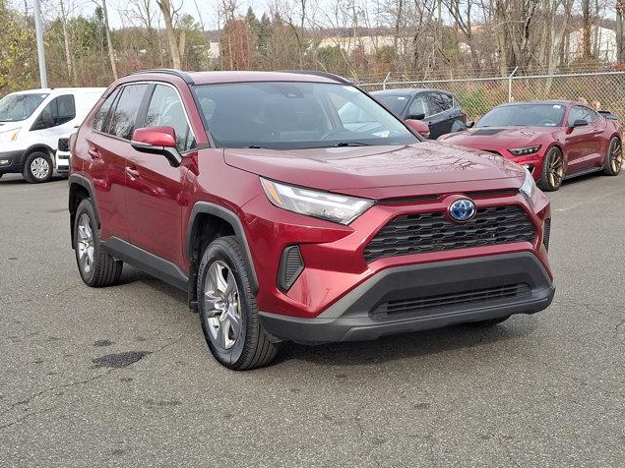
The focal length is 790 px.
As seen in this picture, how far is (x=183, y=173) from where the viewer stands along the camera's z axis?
4.78 meters

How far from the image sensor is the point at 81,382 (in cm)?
434

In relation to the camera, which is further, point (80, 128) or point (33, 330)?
point (80, 128)

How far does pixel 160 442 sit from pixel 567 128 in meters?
10.8

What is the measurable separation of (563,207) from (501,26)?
1958cm

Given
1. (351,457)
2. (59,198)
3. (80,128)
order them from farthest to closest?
(59,198), (80,128), (351,457)

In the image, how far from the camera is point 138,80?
605 cm

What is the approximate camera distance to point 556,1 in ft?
101

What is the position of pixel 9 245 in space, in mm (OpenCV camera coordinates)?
(-3390, 127, 8849)

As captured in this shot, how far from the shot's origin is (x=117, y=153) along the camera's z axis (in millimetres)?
5784

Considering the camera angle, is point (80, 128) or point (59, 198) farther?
point (59, 198)

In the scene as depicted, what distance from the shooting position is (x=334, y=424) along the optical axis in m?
3.70

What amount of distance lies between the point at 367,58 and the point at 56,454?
4130cm

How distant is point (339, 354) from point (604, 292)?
2.50m

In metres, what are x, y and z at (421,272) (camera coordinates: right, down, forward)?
(0.54, 0.19, 3.89)

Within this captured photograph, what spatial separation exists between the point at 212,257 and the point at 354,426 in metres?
1.33

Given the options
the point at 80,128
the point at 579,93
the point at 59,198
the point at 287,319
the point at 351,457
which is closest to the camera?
the point at 351,457

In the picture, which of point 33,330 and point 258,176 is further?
point 33,330

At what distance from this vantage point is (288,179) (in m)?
3.99

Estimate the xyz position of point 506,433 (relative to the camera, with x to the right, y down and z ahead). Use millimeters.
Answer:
(868, 892, 3545)

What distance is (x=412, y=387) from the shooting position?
412cm

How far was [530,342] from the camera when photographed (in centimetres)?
483

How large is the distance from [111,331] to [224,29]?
38.5 m
